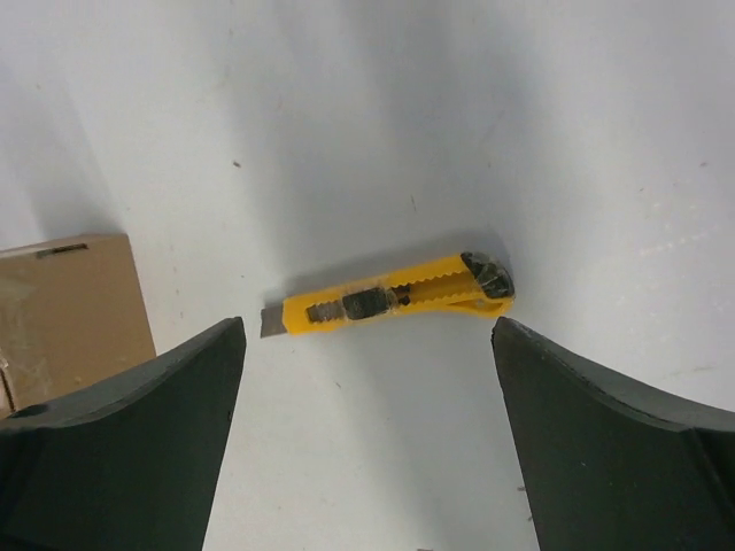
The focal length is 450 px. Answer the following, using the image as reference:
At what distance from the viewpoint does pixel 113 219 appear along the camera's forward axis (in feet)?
1.005

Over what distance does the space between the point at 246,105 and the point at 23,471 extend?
225 millimetres

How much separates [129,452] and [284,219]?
7.27 inches

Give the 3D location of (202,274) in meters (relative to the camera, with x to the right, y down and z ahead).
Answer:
(-0.109, -0.002, 0.286)

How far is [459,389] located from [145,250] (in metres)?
0.224

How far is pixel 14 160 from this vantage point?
333 mm

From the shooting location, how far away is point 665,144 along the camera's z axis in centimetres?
17.5

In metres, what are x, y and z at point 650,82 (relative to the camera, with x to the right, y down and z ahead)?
(0.108, -0.077, 0.173)

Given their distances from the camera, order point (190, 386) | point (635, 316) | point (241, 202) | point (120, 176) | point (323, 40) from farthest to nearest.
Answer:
point (120, 176) → point (241, 202) → point (323, 40) → point (635, 316) → point (190, 386)

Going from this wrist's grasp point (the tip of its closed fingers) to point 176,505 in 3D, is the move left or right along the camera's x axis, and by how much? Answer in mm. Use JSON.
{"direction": "left", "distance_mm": 42}

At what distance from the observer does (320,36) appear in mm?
219

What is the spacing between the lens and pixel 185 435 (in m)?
0.102

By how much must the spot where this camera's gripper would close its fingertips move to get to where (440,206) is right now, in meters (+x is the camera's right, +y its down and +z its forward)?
(0.034, -0.052, 0.067)

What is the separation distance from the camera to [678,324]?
18.9 centimetres

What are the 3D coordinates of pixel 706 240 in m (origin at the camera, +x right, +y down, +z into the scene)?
(0.134, -0.015, 0.178)

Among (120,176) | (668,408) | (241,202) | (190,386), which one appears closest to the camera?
(668,408)

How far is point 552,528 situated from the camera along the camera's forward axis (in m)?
0.102

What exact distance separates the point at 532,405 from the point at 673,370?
0.120 meters

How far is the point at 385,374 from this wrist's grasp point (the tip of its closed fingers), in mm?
108

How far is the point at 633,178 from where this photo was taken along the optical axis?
0.599ft

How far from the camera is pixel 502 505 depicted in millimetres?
242

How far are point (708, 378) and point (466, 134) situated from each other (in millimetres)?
148

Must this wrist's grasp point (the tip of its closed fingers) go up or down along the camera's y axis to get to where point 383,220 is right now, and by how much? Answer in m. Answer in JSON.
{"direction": "up", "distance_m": 0.046}

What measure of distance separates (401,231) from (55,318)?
8.01 inches

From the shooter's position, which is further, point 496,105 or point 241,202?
point 241,202

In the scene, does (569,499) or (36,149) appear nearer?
(569,499)

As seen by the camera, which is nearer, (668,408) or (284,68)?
(668,408)
